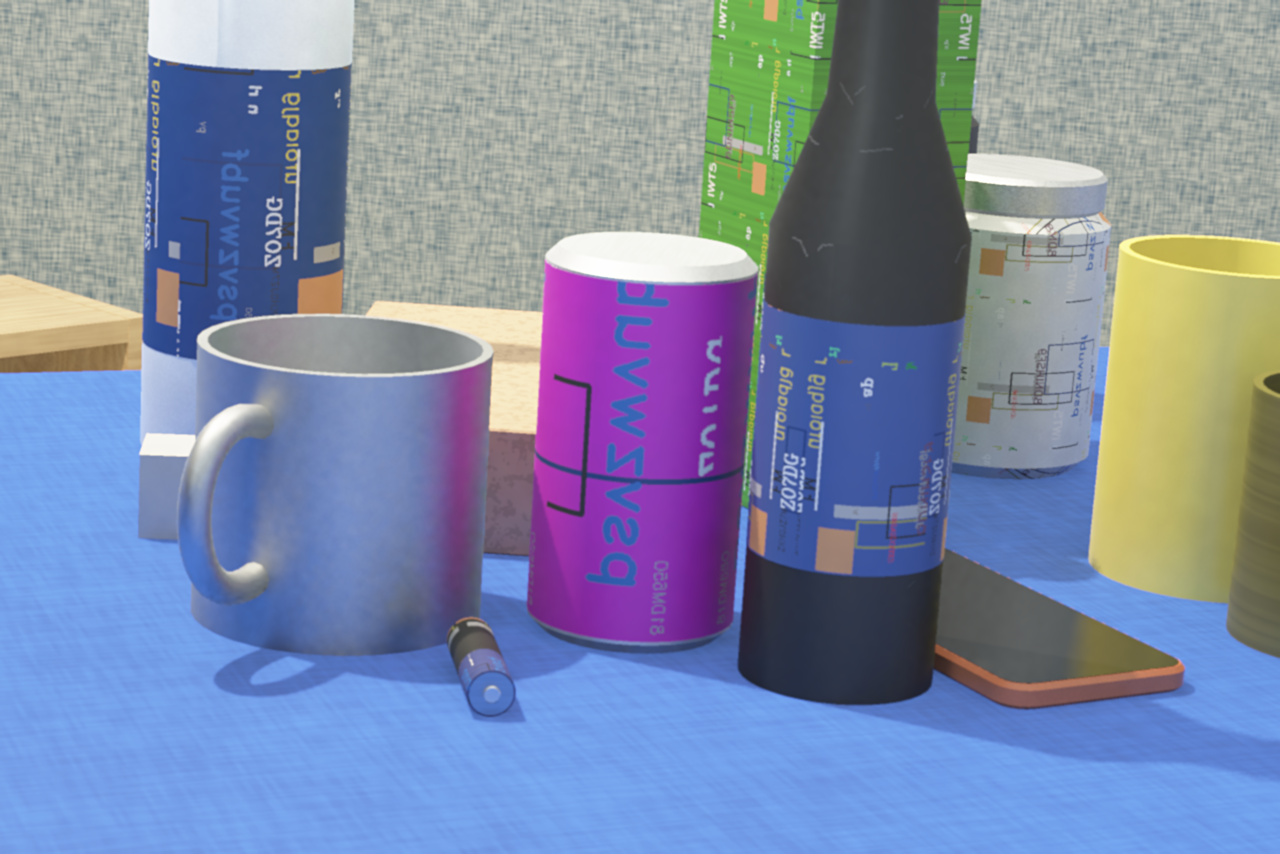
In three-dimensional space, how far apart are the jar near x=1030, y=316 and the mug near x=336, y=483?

36.0 cm

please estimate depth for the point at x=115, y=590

91.7 cm

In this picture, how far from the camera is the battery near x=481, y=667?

82.0 cm

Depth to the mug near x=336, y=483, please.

85.3 cm

